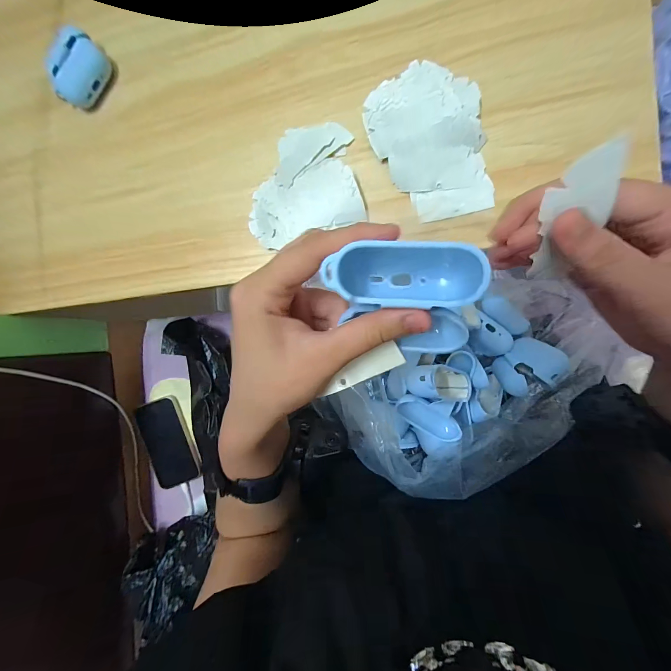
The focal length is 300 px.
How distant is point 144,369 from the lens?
1.733 feet

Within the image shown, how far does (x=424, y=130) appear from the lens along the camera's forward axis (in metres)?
0.267

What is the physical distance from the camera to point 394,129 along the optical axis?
27.1cm

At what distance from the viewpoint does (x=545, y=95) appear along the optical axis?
285 millimetres

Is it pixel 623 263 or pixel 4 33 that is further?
pixel 4 33

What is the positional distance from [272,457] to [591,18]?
1.534 feet

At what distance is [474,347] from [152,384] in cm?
52.0

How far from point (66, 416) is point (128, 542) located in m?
0.252

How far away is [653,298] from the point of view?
4.90 inches

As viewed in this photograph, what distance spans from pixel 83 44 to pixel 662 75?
70.5 cm

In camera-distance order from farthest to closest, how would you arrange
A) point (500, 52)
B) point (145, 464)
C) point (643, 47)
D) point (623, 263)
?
1. point (145, 464)
2. point (500, 52)
3. point (643, 47)
4. point (623, 263)

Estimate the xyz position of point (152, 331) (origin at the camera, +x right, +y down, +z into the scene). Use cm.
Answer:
(-32.4, -0.8, 52.5)

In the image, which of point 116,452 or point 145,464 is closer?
point 116,452

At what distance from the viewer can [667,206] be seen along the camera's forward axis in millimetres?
127

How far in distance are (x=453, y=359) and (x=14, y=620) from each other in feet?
1.261

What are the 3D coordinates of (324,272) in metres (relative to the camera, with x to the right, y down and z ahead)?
(-0.005, -0.028, 0.132)

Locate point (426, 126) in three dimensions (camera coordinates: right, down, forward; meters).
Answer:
(0.081, -0.187, 0.265)

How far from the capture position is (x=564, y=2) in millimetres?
278

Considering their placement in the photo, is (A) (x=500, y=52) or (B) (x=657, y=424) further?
(A) (x=500, y=52)

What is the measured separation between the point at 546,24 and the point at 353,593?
19.75 inches

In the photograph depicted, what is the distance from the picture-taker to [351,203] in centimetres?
28.3

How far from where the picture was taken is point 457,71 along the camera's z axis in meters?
0.319

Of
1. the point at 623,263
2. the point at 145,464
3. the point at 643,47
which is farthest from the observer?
the point at 145,464
